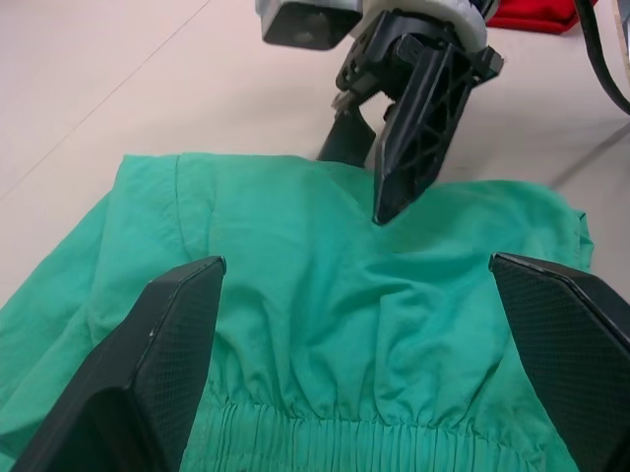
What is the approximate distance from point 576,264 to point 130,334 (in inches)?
7.44

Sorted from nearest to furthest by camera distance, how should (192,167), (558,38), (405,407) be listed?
1. (405,407)
2. (192,167)
3. (558,38)

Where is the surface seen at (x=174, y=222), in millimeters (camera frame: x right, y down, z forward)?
(-69, -6, 190)

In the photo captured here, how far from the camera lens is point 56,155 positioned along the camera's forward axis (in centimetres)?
27.7

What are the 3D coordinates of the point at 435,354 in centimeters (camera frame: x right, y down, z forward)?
(4.8, 4.8, 15.4)

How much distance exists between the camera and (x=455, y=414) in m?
0.14

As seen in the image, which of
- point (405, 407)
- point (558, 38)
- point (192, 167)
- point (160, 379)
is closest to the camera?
point (160, 379)

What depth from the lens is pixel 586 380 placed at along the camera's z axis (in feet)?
0.22

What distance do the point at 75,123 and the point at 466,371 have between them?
32.0cm

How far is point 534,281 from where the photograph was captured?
82 millimetres

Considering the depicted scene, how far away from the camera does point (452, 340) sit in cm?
15.6

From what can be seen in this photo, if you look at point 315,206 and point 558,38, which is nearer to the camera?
point 315,206

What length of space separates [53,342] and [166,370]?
14.4cm

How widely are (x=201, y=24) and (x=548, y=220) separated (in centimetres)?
36.2

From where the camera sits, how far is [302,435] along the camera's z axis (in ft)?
0.47

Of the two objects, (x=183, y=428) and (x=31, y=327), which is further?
(x=31, y=327)

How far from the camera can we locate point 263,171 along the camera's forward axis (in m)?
0.21

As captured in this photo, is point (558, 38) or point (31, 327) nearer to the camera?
point (31, 327)

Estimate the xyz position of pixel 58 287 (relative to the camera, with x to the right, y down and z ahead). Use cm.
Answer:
(-12.5, 2.5, 18.6)

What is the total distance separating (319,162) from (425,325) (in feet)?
0.34

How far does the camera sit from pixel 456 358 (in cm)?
15.2

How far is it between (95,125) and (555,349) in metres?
0.33

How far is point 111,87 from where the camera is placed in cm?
32.5
